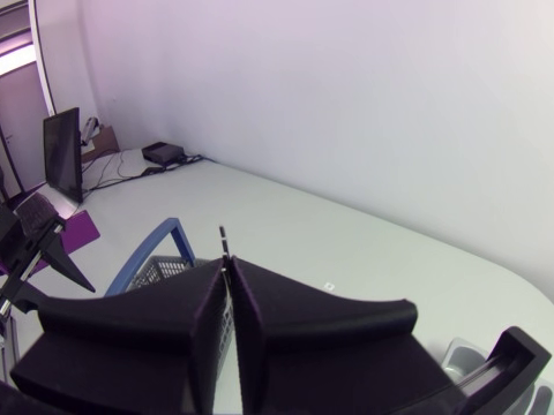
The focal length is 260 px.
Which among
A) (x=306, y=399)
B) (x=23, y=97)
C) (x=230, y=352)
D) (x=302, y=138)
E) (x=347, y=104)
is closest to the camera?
(x=306, y=399)

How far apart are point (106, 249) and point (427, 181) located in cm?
83.0

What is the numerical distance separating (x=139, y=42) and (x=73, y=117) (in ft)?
2.011

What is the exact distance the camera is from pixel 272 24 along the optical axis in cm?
58.3

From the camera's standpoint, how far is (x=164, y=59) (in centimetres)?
96.4

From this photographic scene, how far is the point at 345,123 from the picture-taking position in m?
0.614

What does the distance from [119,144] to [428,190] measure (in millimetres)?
2294

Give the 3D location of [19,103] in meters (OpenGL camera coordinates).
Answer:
(-3.752, 1.550, -2.219)

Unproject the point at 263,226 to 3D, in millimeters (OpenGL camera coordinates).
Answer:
(-33, -48, -660)

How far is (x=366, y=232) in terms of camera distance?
2.003 ft

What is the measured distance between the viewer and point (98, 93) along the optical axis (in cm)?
187.9

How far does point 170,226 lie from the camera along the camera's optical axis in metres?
0.325

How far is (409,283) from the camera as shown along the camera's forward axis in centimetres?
46.4

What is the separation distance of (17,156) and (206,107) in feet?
13.419

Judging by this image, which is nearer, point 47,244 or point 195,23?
point 47,244

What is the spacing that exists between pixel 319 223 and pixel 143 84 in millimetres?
1212

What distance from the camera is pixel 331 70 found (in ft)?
1.847

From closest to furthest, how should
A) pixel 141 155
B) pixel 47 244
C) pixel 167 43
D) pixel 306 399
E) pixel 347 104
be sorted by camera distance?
pixel 306 399 < pixel 47 244 < pixel 347 104 < pixel 167 43 < pixel 141 155

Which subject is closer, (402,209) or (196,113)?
(402,209)

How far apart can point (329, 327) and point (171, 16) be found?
1168 mm

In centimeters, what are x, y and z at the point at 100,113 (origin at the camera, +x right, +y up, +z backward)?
(-171.0, 93.5, -204.6)

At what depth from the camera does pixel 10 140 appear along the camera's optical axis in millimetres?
2374

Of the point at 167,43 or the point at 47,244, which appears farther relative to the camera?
the point at 167,43
